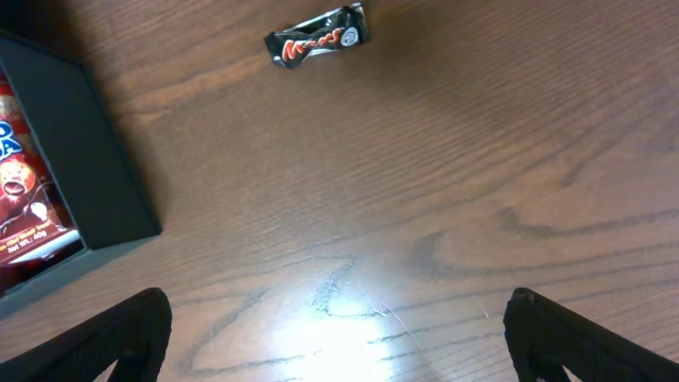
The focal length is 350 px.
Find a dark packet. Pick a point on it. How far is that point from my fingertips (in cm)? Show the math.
Where the fingertips would meet: at (335, 315), depth ~ 9.5 cm
Dark packet: at (335, 31), depth ~ 26.5 cm
Ahead = object depth - fingertip depth = 26.5 - 9.5 = 17.0 cm
Right of the fingertips ~ 0.0 cm
Down from the fingertips ~ -15.7 cm
Total distance = sqrt(ahead**2 + right**2 + down**2) = sqrt(17.0**2 + 0.0**2 + (-15.7)**2) = 23.1 cm
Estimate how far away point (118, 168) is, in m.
0.301
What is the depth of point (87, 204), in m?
0.253
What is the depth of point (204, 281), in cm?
30.9
